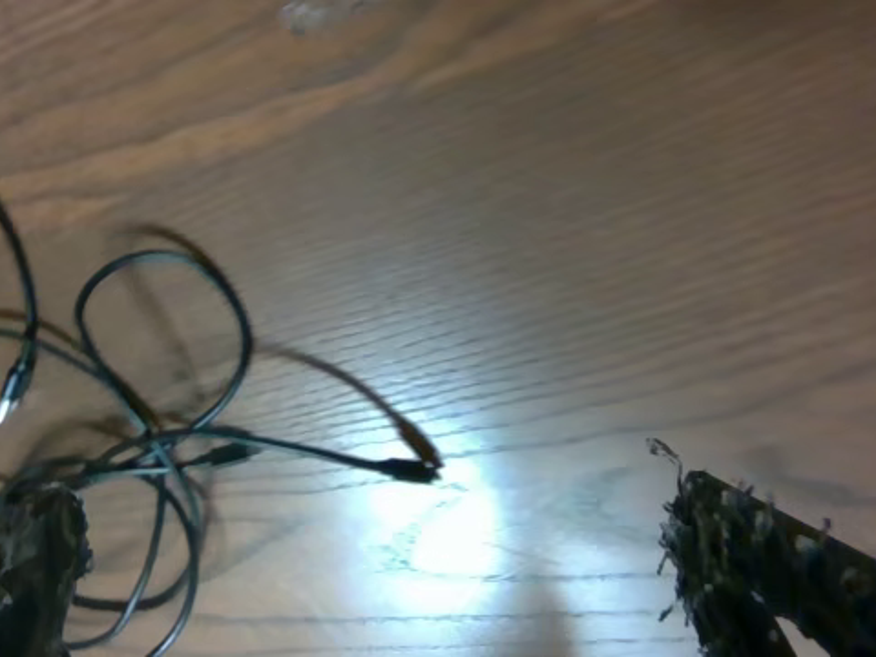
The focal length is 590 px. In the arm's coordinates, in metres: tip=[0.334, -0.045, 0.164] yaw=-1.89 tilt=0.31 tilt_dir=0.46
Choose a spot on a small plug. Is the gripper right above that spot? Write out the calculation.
Small plug: at (17, 384)
Spot straight below the gripper: (445, 323)
Error right in the image ≈ -0.227 m
Error up in the image ≈ -0.045 m
Image right, in the arm's axes = (cos(yaw), sin(yaw)) = (cos(-1.89), sin(-1.89)) = (-0.314, -0.949)
Image up, in the arm's axes = (-sin(yaw), cos(yaw)) = (0.949, -0.314)
Move = error right × image right + error up × image up = -0.227 × (-0.314, -0.949) + (-0.045) × (0.949, -0.314) = (0.029, 0.230) m
Goal = tip + move = (0.334, -0.045) + (0.029, 0.230) = (0.363, 0.185) m
Length of the move = √(0.029² + 0.230²) = 0.232 m
Lined up (within 0.02 m)? 0.232 ≥ 0.02, so no
